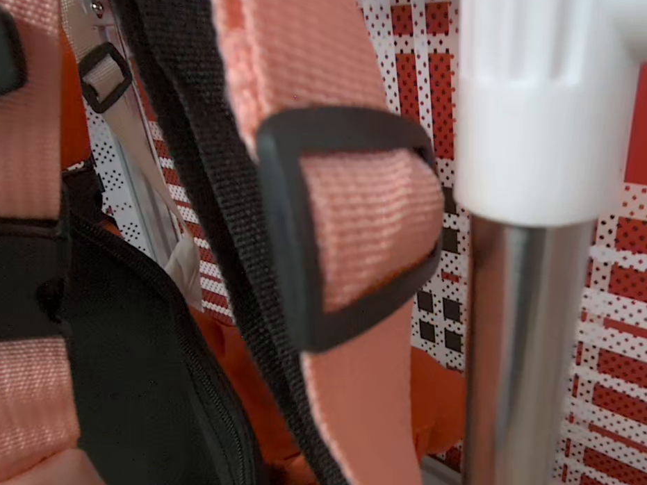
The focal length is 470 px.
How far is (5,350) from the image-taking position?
15.9 centimetres

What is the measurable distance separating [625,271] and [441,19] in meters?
0.21

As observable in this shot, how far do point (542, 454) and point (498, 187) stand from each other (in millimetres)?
60

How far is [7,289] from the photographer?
155mm

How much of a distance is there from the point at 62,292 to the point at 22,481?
0.198 ft

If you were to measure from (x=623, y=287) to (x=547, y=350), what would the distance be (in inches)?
10.65

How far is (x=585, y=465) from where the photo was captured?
36.7 centimetres

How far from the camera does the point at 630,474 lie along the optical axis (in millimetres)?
335

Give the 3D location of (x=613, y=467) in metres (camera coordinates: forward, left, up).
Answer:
(0.346, -0.250, -0.181)

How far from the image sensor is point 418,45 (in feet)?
1.16

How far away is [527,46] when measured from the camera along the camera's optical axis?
63 millimetres

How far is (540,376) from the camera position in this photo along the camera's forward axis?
0.08 metres

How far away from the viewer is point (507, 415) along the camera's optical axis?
8.9 cm

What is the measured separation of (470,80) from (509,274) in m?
0.03

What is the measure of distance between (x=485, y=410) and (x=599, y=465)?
1.206ft

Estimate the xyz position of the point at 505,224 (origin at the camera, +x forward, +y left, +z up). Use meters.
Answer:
(0.073, -0.030, 0.003)

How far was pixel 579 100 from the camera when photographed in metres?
0.06

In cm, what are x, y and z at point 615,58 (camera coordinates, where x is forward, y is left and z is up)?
(5.9, -3.9, 2.3)
